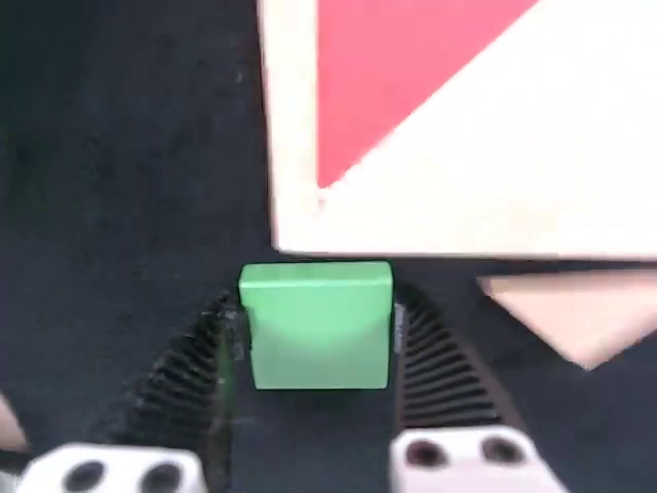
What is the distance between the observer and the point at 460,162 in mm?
104

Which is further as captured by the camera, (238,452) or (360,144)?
(238,452)

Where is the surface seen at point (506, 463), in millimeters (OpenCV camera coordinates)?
(30, 36, 75)

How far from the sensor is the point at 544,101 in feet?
0.318

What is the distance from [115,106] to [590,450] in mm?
170

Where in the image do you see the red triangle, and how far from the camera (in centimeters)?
[400,72], 9.3 centimeters

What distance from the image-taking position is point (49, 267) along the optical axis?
12.1cm

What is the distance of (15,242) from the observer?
118 millimetres

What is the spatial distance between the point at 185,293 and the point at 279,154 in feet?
0.157

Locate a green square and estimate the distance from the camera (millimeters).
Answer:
(315,333), 123 millimeters

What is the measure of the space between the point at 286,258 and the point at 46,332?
7.3 cm

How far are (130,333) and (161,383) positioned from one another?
0.046 meters

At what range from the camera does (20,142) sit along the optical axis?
0.105 m

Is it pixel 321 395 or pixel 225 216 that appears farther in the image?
pixel 321 395

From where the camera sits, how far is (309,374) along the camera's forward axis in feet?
0.433

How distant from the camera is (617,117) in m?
0.098

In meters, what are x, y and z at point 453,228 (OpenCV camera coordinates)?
(0.031, -0.002, 0.111)

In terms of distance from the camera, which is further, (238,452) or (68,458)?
(238,452)

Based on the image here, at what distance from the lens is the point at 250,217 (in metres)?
0.113
